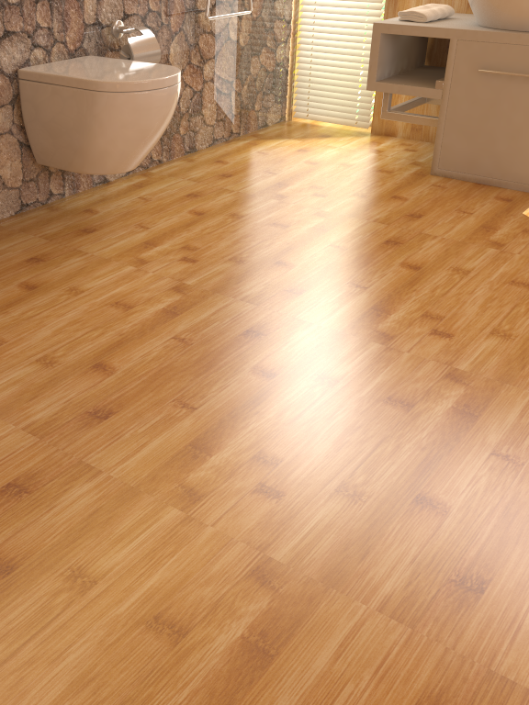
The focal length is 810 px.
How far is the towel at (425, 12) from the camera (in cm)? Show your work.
Opposite edges: (398, 19), (453, 8)
Real span ≈ 22.8 cm
Span in the image = √((453 - 398)² + (19 - 8)²) = 56 px
Depth = focal length · real span / span in the image = 810 · 22.8 / 56 = 329.8 cm
